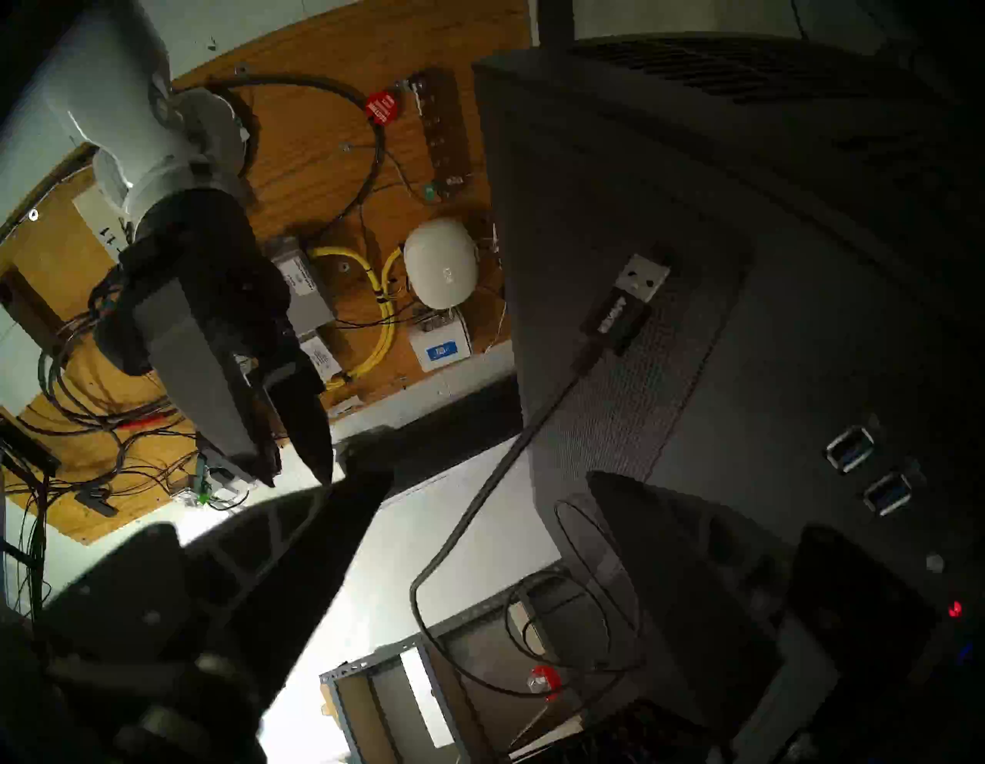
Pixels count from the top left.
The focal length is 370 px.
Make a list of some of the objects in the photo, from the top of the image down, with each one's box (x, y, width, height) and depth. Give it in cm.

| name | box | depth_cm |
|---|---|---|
| wooden board | [3, 0, 526, 543] | 83.2 |
| white rounded router | [404, 218, 74, 92] | 102.9 |
| yellow cable | [308, 247, 93, 143] | 133.0 |
| black USB cable | [409, 255, 261, 444] | 10.8 |
| small white box | [409, 308, 63, 64] | 137.4 |
| small white box | [299, 332, 43, 52] | 115.2 |

